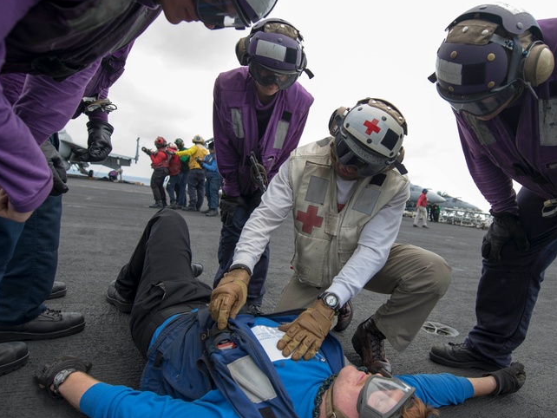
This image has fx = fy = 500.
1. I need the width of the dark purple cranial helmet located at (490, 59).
About 0.26 meters, judging by the image.
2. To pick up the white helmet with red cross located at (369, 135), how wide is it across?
Approximately 0.23 meters.
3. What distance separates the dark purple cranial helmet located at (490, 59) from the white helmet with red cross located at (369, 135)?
About 0.38 meters.
